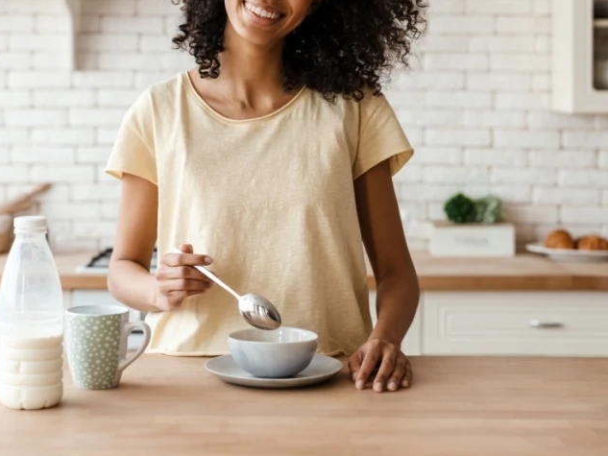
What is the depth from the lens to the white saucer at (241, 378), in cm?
179.5
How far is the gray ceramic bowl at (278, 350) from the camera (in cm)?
175.1
